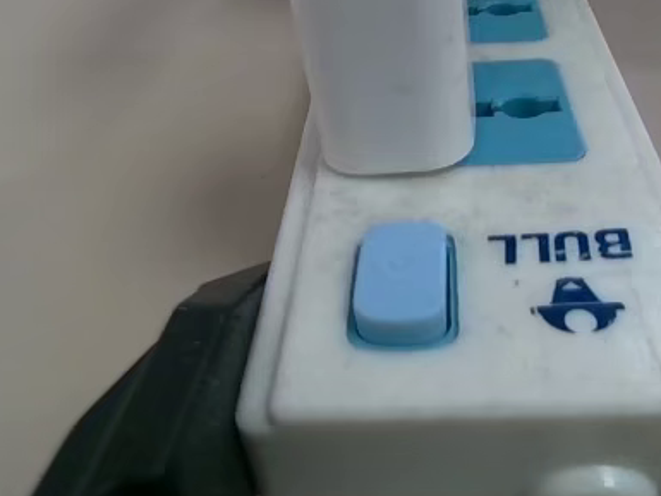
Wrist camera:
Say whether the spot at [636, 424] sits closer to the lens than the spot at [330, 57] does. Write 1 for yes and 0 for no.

1

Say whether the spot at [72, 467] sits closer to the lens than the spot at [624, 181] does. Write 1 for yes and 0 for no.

1

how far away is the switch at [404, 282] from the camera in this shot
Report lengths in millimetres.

It's 79 mm away.

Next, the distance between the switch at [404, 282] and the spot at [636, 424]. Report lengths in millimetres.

roughly 30 mm

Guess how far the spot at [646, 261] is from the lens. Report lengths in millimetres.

The camera is 79 mm from the spot at [646, 261].

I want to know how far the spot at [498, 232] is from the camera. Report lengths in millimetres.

Depth: 84 mm.

